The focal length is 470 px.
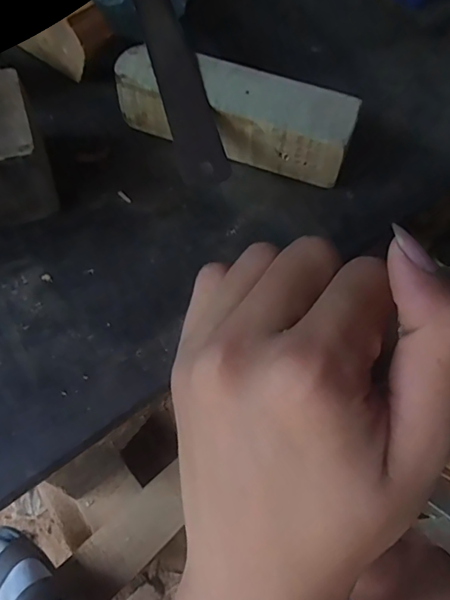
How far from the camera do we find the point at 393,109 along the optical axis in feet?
0.904

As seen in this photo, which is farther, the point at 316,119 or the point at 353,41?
the point at 353,41

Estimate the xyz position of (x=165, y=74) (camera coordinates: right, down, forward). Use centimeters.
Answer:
(-3.0, -11.1, 23.0)

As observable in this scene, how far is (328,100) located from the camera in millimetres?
227

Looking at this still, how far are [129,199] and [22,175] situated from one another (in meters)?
0.051

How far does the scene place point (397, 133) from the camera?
0.265 m

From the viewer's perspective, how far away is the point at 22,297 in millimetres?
199

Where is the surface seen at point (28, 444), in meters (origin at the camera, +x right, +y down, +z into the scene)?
(-0.071, 0.052, 0.169)

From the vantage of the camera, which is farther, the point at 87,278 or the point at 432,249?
the point at 432,249

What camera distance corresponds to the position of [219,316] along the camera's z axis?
0.481ft

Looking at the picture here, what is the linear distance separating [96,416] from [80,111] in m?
0.171

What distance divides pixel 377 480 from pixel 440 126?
0.224 metres

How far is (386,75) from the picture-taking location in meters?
0.292

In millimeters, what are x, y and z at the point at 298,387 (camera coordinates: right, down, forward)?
(18, 22, 117)

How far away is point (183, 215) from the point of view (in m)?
0.225

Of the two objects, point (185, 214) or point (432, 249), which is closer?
point (185, 214)

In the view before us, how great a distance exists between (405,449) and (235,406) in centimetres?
4.7

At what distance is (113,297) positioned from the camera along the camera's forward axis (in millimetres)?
202

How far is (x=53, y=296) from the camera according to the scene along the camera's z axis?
0.658 ft

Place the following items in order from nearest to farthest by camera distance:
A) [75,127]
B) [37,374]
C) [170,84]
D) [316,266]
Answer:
[316,266], [37,374], [170,84], [75,127]

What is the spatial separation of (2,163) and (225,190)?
101mm

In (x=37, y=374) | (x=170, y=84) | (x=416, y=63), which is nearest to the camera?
(x=37, y=374)

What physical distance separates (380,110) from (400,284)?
18.0 cm
